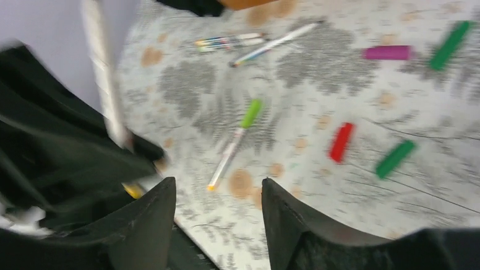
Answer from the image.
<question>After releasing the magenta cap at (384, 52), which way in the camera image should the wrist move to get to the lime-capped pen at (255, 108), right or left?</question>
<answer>Left</answer>
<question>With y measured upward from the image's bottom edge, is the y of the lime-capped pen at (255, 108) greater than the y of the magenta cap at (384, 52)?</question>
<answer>No</answer>
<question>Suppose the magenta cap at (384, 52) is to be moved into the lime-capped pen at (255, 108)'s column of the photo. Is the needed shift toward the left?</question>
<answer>Yes</answer>
